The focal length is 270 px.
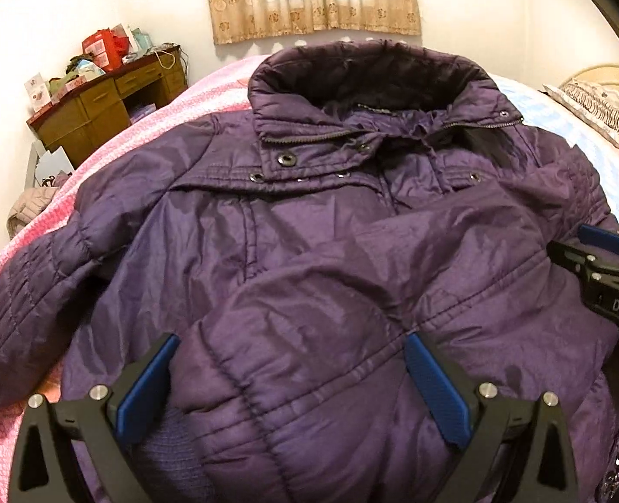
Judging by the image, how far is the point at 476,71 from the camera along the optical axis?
183 mm

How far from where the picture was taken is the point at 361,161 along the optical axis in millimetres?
171

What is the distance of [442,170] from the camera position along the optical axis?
0.537 ft

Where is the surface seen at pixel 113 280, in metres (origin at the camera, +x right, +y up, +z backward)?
(-0.093, -0.013, -0.100)

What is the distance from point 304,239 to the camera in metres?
0.14

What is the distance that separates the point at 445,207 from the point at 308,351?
3.84 inches

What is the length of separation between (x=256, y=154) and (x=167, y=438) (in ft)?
0.55

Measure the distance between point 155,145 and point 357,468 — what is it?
0.23 metres

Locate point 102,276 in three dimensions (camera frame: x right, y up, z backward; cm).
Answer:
(-10.1, -1.2, -10.1)

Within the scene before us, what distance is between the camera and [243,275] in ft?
0.39

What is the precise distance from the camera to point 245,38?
131.9 cm

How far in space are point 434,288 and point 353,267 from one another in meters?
0.04

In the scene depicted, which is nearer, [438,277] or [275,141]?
[438,277]

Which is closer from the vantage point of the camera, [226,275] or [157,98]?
[226,275]

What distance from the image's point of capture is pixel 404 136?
0.17 meters

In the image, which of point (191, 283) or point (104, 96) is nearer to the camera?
point (191, 283)

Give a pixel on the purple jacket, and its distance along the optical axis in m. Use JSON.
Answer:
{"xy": [299, 234], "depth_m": 0.138}

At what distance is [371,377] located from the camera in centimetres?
8.3
